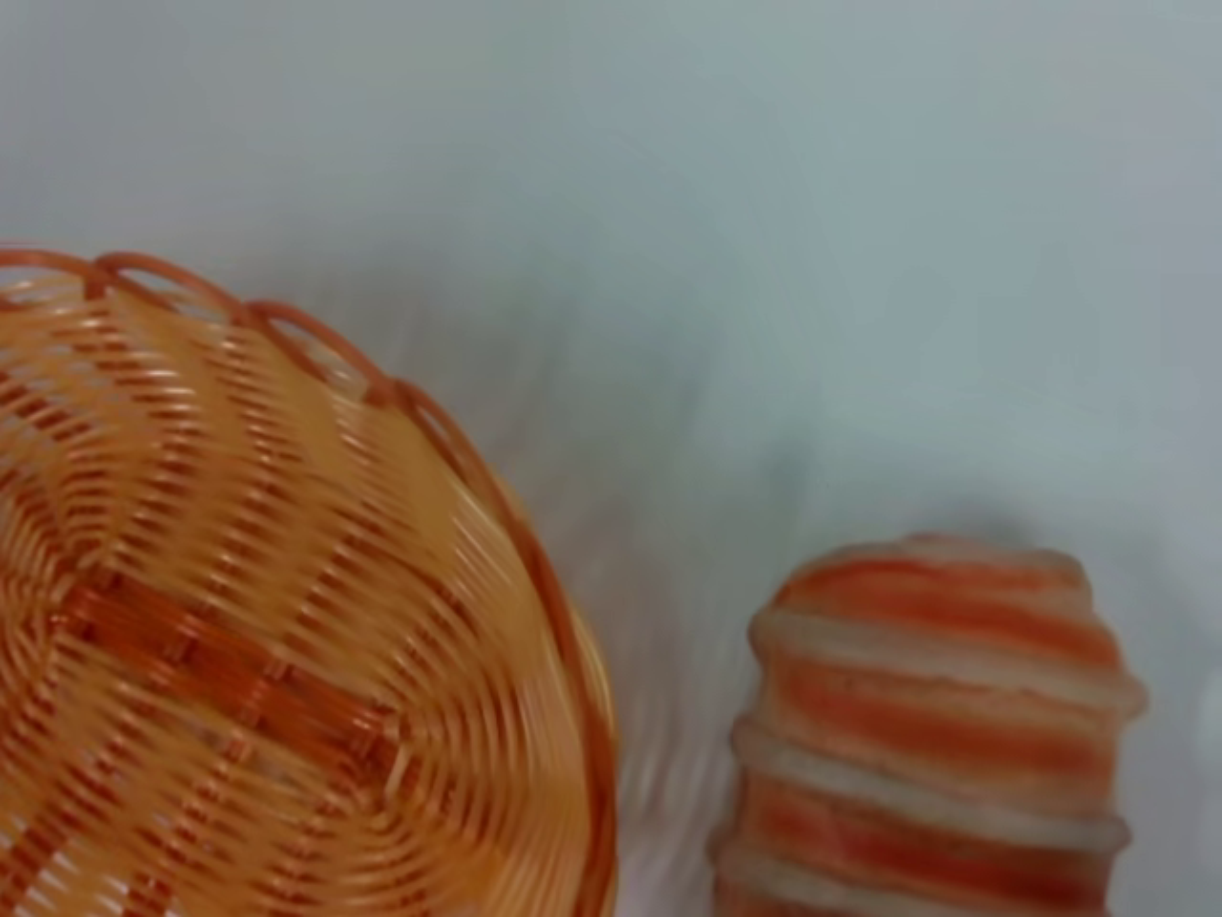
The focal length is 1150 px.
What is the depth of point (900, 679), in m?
0.18
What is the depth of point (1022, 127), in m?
0.22
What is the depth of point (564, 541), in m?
0.23
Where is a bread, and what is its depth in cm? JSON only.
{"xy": [936, 747], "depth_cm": 17.4}
